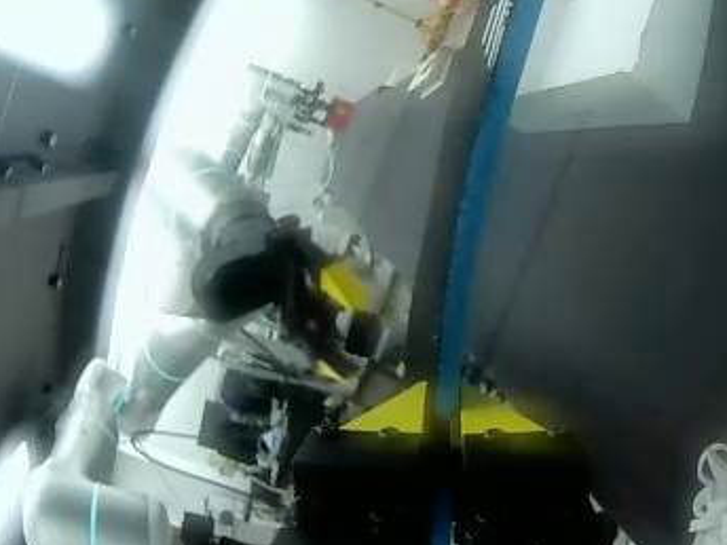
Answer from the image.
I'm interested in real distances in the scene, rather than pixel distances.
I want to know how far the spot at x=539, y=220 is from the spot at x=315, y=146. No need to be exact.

4.1 m.

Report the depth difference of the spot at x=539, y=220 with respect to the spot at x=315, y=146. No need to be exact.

-3.8 m.

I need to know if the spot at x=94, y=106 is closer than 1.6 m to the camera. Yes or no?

No.

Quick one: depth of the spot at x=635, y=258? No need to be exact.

0.4 m.

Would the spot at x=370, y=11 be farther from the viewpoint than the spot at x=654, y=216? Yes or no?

Yes.

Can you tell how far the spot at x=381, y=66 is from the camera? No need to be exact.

4.4 m.

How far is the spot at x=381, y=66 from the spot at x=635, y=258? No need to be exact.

4.6 m.

